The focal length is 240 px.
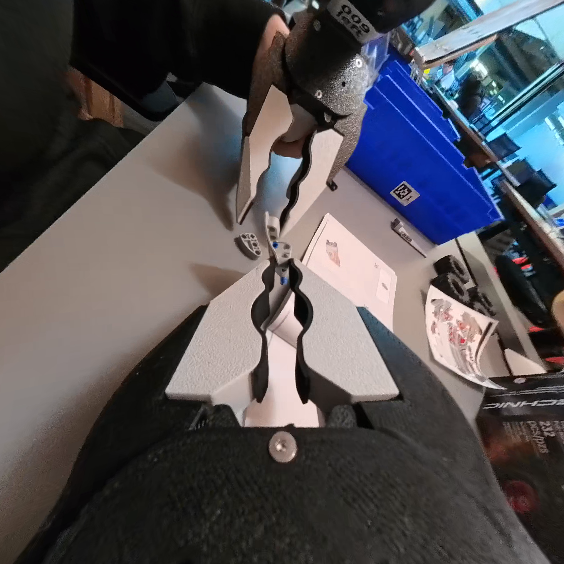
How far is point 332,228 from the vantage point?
0.969 feet

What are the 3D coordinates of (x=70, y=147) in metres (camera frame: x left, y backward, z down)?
(0.170, -0.190, -0.108)

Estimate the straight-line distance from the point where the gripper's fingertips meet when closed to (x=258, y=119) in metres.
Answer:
0.112

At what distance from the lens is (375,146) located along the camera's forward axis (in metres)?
0.373

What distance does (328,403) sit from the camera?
69 mm

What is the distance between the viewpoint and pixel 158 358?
73 millimetres

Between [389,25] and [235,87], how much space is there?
0.168m

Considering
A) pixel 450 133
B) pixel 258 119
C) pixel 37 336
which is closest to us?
pixel 37 336

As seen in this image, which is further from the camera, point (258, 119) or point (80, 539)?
point (258, 119)

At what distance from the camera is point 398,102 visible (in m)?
0.487

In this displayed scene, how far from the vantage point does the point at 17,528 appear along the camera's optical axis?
86 mm

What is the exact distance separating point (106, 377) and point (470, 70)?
21.148 ft

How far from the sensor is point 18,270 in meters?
0.120

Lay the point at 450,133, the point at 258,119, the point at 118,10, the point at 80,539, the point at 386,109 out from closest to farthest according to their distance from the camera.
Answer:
the point at 80,539, the point at 258,119, the point at 118,10, the point at 386,109, the point at 450,133

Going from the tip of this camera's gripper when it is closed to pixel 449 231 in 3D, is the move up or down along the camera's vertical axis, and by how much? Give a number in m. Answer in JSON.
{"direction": "up", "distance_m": 0.079}

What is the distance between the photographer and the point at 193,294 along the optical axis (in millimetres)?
162

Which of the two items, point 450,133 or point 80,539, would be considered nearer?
point 80,539

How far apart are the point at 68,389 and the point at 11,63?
173 mm

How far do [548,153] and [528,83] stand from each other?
1269 mm

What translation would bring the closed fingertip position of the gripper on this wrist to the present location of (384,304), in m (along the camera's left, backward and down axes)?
(-0.120, -0.125, 0.041)

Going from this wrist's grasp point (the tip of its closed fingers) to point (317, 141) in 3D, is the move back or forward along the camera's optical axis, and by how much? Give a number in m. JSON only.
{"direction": "forward", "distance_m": 0.042}

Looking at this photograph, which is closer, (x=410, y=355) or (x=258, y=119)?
(x=410, y=355)

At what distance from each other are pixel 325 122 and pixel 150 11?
193mm

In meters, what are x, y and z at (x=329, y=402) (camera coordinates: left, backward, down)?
(-0.014, -0.069, 0.035)

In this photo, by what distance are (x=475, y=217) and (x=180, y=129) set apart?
1.521ft

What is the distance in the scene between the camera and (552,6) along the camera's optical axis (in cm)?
78.4

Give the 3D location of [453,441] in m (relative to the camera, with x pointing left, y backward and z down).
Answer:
(-0.039, -0.054, 0.037)
